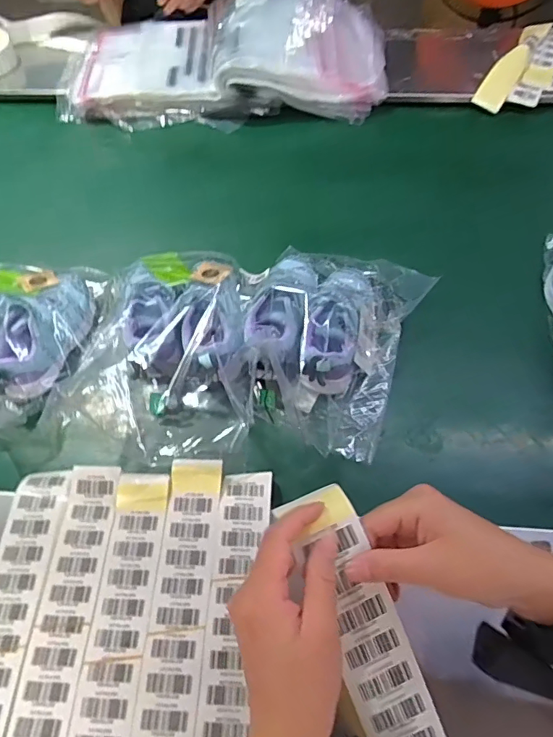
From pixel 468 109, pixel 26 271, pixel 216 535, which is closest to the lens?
pixel 216 535

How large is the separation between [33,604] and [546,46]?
1082mm

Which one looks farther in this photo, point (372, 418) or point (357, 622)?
point (372, 418)

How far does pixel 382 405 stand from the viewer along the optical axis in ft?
1.924

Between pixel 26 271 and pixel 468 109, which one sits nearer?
pixel 26 271

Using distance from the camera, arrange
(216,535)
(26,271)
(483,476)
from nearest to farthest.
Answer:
(216,535) < (483,476) < (26,271)

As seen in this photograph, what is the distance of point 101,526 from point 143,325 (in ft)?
0.759

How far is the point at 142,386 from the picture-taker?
23.64 inches

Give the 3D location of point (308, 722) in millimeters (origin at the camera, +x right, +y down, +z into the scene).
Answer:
(18, 202, 289)

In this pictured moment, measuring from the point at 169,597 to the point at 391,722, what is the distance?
21.1 cm

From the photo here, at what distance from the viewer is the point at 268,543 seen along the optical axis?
31.6cm

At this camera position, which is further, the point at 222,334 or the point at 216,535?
the point at 222,334

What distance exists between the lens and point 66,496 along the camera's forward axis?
1.687 feet

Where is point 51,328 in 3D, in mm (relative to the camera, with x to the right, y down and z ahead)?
(-268, -48, 602)

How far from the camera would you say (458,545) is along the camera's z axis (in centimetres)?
32.8

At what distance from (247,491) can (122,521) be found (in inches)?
4.98

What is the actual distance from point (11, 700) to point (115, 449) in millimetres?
242

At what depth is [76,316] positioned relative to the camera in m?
0.631

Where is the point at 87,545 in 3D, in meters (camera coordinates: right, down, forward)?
(-0.182, 0.171, 0.487)

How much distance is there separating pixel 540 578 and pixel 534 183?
1.769 feet

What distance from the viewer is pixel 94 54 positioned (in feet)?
3.120

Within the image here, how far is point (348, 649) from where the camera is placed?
1.118ft

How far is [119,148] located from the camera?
2.929 feet
